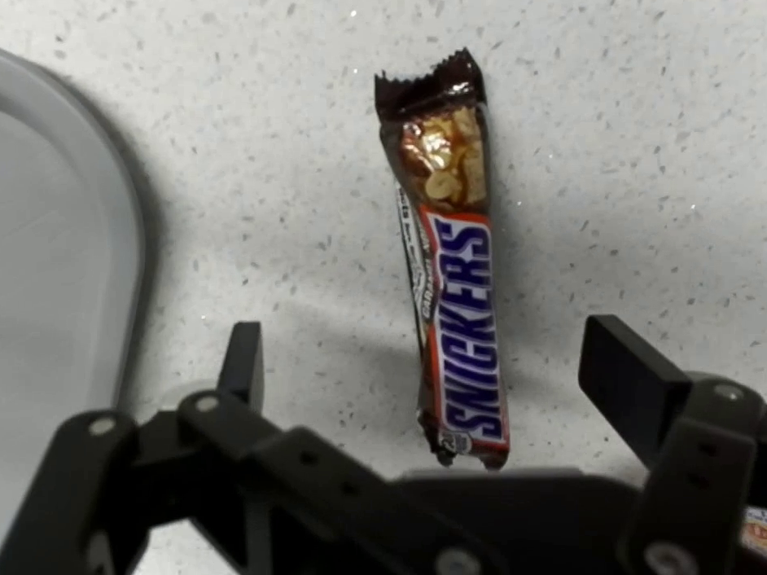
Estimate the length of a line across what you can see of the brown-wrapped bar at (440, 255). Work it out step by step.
True size ≈ 12.3 cm
Edges: (428, 74), (455, 455)
Size in the image = √((455 - 428)² + (455 - 74)²) = 382 px
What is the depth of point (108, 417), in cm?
10.9
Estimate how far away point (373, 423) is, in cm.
22.7
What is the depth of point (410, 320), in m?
0.211
